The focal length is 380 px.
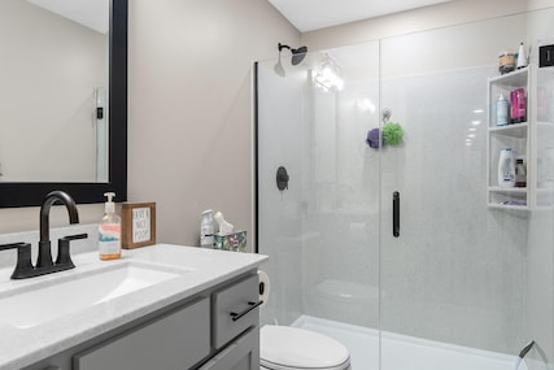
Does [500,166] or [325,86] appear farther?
[325,86]

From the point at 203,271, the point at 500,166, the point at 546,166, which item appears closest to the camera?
the point at 203,271

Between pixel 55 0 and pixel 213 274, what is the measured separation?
1082mm

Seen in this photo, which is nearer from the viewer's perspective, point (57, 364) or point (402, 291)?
point (57, 364)

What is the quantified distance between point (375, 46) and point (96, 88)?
6.37 feet

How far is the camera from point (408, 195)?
2.63 metres

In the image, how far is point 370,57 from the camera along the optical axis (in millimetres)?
2707

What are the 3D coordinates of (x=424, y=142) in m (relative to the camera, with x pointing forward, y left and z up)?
(2.60, -1.00, 0.28)

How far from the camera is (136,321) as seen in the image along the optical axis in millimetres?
770

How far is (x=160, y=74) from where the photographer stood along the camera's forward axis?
1698mm

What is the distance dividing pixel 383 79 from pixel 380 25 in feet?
1.65

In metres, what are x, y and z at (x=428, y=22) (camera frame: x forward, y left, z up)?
(2.79, -1.08, 1.15)

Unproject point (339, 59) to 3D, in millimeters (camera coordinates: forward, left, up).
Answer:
(2775, -443, 896)

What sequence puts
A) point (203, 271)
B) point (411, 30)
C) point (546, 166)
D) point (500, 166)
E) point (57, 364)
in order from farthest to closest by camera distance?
point (411, 30), point (500, 166), point (546, 166), point (203, 271), point (57, 364)

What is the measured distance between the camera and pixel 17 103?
3.84 feet

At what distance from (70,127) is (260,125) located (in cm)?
133

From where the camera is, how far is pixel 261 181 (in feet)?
8.16

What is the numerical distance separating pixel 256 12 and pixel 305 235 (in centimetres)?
159

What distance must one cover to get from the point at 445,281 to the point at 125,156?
86.6 inches

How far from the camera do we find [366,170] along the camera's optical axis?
8.93 ft

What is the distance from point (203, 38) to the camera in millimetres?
1990

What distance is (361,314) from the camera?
2.72m

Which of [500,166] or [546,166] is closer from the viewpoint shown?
[546,166]
